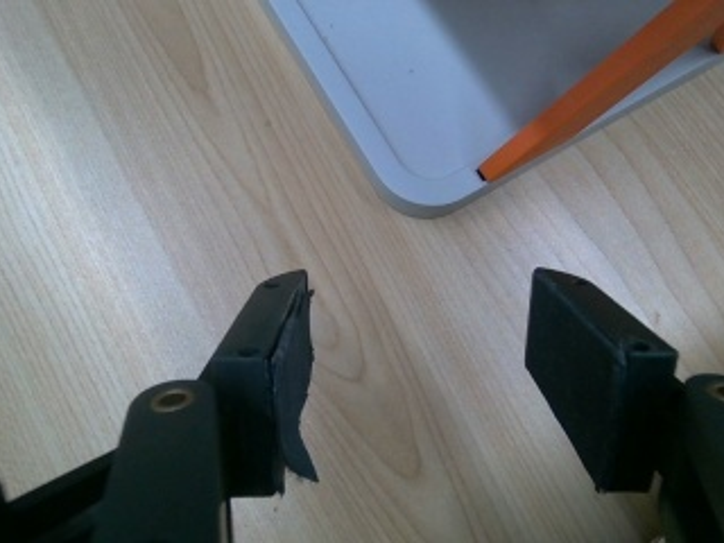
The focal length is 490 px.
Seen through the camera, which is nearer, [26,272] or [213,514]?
[213,514]

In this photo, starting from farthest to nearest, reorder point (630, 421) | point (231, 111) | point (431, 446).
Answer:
point (231, 111), point (431, 446), point (630, 421)

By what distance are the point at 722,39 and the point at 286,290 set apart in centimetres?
18.4

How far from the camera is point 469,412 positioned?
0.536 feet

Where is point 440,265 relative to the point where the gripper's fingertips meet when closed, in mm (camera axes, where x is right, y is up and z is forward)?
(15, 8, 61)

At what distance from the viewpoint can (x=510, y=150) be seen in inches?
6.08

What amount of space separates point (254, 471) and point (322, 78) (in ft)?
0.466

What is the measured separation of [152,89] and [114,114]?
0.016m

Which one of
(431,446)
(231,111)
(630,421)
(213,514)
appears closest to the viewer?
(213,514)

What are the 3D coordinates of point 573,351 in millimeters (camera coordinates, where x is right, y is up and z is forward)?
(37, -14, 83)

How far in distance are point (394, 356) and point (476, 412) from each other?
33 millimetres

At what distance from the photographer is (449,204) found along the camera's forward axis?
16.6cm

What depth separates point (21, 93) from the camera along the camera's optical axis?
0.182m

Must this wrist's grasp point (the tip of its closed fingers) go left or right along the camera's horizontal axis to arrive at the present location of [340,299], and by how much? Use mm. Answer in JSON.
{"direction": "left", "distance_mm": 20}

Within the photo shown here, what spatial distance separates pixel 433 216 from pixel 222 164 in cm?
7.8

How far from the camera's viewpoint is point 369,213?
17.6 cm

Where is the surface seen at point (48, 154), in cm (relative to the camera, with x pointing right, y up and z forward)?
(-11.1, 4.1, 17.7)

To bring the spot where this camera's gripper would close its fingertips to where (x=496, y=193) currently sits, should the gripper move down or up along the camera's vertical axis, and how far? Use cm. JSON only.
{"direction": "up", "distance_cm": 3.5}

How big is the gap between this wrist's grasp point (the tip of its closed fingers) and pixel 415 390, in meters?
0.062

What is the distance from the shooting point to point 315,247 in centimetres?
17.3

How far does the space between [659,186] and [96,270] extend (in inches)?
8.11

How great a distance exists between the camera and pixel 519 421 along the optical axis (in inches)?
6.44

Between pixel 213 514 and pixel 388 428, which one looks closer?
pixel 213 514

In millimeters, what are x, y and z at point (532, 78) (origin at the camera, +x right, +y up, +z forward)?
(62, 70, 176)

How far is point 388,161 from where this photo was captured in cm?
16.8

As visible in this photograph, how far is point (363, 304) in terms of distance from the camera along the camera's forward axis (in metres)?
0.170
